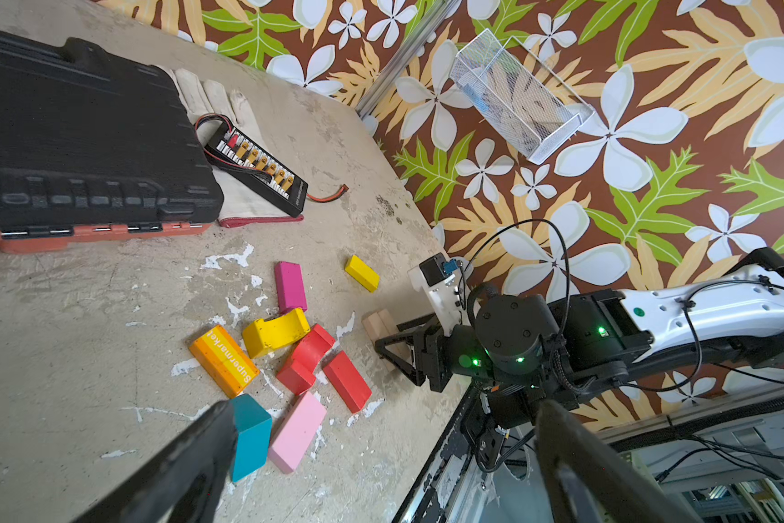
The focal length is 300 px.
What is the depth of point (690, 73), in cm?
56.0
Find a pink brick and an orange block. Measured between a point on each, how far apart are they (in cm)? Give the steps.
Pink brick: pixel (294, 436), depth ~ 27.8 cm
Orange block: pixel (228, 364), depth ~ 27.1 cm
Difference in the image plane ~ 8.6 cm
Depth difference = 27.8 - 27.1 = 0.7 cm
Straight-line distance = sqrt(difference in the image plane**2 + depth difference**2) = sqrt(8.6**2 + 0.7**2) = 8.6 cm
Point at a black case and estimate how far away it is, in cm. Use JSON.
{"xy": [76, 146], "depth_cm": 23.5}
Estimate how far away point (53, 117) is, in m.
0.235
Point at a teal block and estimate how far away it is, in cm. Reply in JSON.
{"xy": [252, 419], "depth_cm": 25.3}
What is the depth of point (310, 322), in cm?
37.8
